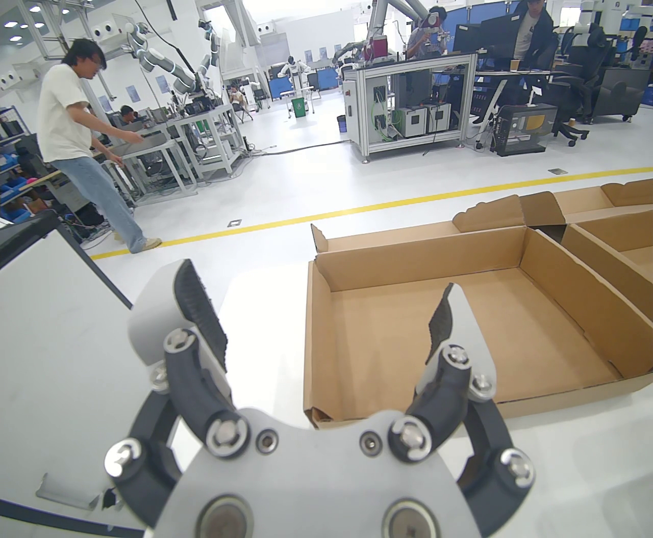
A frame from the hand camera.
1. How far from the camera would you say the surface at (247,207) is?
2.58 m
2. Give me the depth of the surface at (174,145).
3.04 m
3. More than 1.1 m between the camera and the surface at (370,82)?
Yes
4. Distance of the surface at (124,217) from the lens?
2.01 m
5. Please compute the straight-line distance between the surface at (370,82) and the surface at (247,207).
1.84 m
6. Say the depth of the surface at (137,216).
2.99 m
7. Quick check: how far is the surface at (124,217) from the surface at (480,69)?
3.82 m
